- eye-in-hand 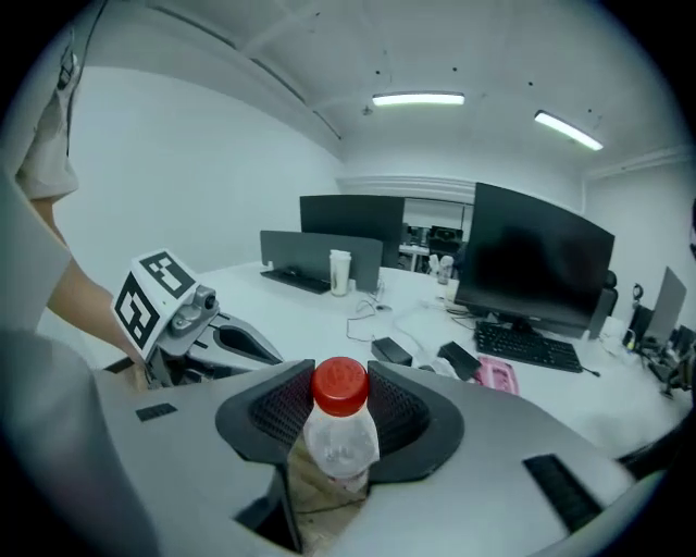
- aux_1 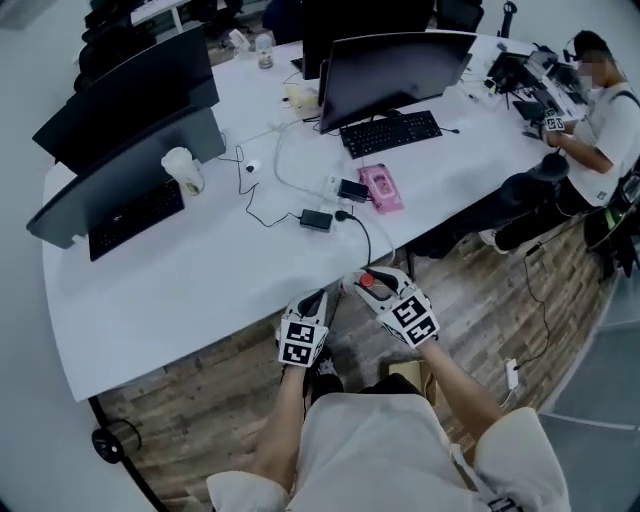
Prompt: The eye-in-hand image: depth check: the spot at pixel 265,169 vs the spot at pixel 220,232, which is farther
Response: the spot at pixel 265,169

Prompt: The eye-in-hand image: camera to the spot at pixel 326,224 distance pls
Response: 89 cm

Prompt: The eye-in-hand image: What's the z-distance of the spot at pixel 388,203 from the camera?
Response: 73 cm

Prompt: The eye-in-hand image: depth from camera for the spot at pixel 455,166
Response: 229 cm

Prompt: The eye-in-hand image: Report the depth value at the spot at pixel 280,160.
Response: 179 cm

